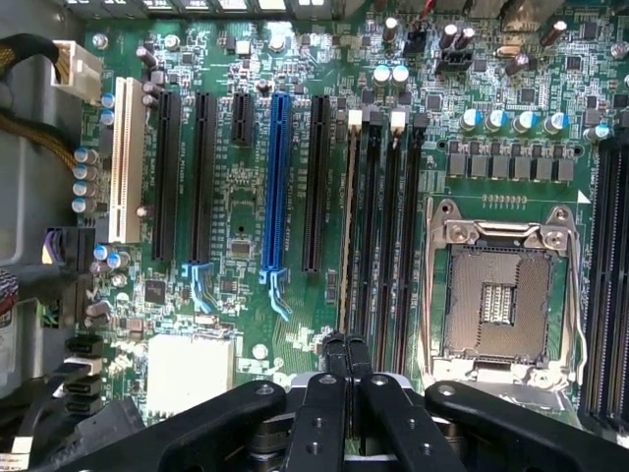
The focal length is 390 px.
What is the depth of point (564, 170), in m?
0.18
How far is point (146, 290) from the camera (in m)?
0.21
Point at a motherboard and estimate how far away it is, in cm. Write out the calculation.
Pixel: (378, 174)
Edge pixels: (77, 211), (599, 212)
Span in the image = √((599 − 77)² + (212 − 211)²) = 522 px
Physical span ≈ 27.1 cm
Depth = focal length × physical span ÷ span in the image = 390 × 27.1 ÷ 522 = 20.2 cm
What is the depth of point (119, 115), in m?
0.20
